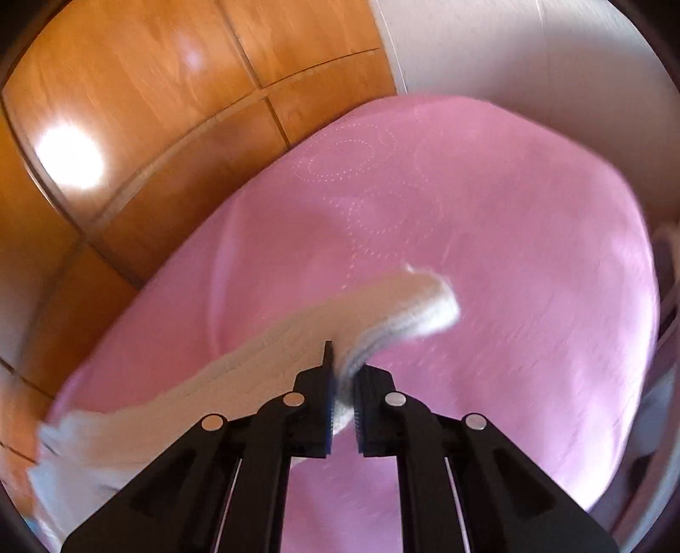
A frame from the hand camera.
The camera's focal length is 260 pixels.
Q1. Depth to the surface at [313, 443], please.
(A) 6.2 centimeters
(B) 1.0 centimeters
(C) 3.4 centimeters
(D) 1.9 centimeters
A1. (A) 6.2 centimeters

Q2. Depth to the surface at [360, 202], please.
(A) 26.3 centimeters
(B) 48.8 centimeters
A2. (A) 26.3 centimeters

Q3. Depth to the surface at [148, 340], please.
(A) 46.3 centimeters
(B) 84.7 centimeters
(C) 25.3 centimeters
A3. (C) 25.3 centimeters

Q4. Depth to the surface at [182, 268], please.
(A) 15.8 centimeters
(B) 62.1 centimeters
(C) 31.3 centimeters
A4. (C) 31.3 centimeters

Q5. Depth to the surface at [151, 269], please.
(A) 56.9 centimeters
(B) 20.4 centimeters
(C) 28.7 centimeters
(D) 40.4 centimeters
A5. (D) 40.4 centimeters

